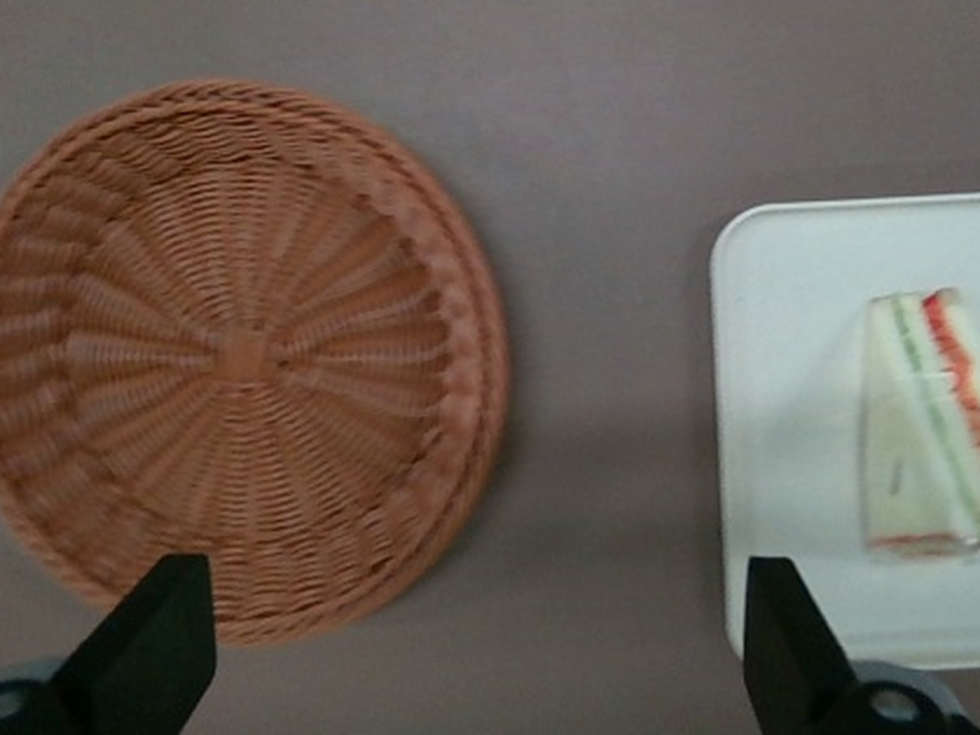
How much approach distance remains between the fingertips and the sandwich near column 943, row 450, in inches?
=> 12.8 inches in the pointing direction.
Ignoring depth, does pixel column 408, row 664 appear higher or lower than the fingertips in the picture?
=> Pixel column 408, row 664 is lower in the picture.
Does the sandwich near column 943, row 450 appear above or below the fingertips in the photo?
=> The sandwich near column 943, row 450 appears above the fingertips in the photo.
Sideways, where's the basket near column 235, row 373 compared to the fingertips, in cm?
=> Should be 16.6 centimetres left.
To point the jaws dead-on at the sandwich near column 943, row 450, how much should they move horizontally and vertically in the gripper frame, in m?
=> It's 0.230 metres right and 0.098 metres down.
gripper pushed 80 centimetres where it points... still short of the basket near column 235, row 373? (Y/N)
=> N.
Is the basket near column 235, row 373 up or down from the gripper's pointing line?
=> The gripper should go down.
